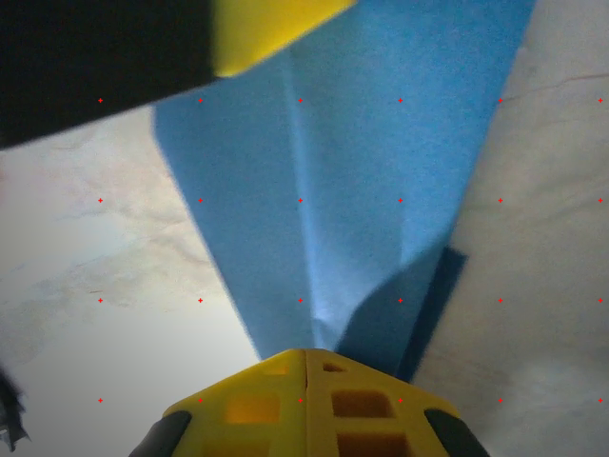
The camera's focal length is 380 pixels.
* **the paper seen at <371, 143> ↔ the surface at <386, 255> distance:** 1 inch
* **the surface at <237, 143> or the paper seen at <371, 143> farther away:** the surface at <237, 143>
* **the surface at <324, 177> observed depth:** 3 inches
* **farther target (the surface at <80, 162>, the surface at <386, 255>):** the surface at <80, 162>
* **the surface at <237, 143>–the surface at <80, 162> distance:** 3 inches
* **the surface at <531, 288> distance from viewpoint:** 3 inches
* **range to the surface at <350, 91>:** 3 inches
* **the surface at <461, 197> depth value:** 3 inches
